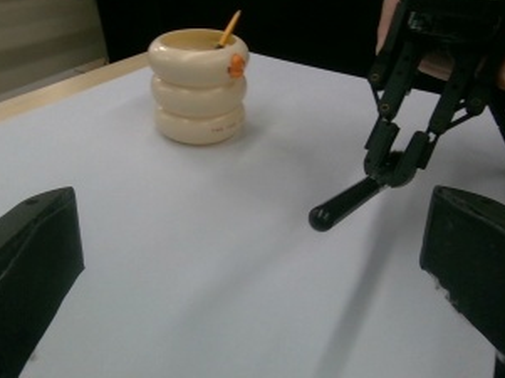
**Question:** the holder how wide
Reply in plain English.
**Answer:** I'd say 98 mm.

